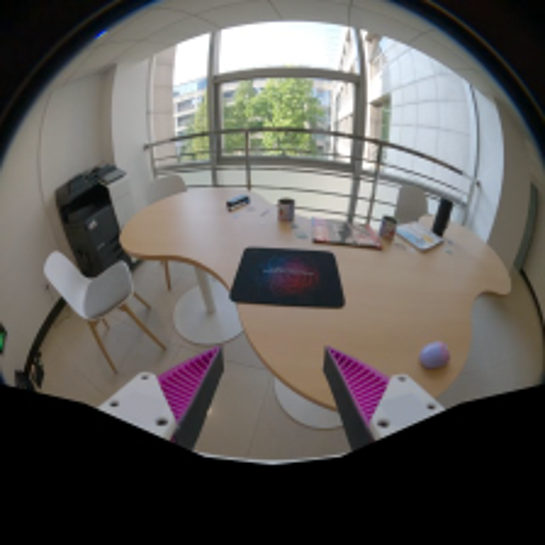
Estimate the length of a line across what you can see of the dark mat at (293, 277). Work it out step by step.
Physical size ~ 29.3 cm
Edge pixels: (237, 274), (339, 280)
Size in the image = sqrt((339 - 237)**2 + (280 - 274)**2) = 102 px
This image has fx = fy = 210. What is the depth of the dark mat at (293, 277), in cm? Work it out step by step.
Distance from the camera = focal length * physical size / size in the image = 210 * 29.3 / 102 = 60.3 cm
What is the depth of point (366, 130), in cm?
155.1
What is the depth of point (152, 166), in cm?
213.0
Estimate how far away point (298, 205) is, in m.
2.222
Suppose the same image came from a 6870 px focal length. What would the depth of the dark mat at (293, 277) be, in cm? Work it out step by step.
Distance from the camera = focal length * physical size / size in the image = 6870 * 29.3 / 102 = 1973.4 cm
